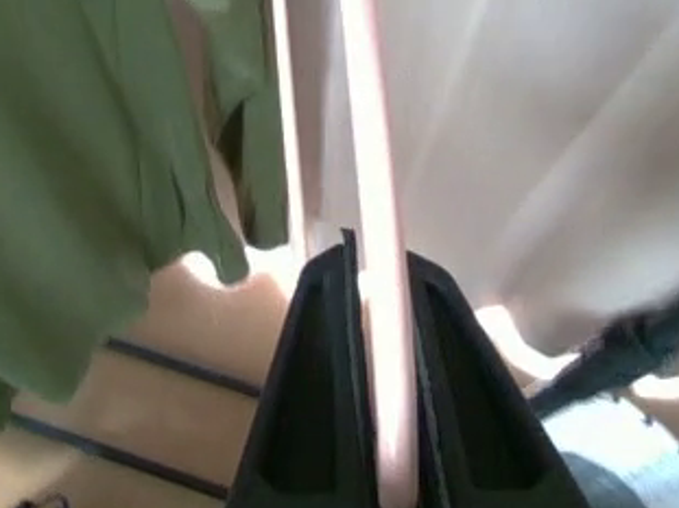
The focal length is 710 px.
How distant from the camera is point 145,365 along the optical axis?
3.407 ft

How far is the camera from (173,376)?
1037mm

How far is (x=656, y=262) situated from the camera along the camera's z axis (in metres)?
0.847

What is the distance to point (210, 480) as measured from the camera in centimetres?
99.6

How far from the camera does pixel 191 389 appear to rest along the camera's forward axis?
3.393 ft
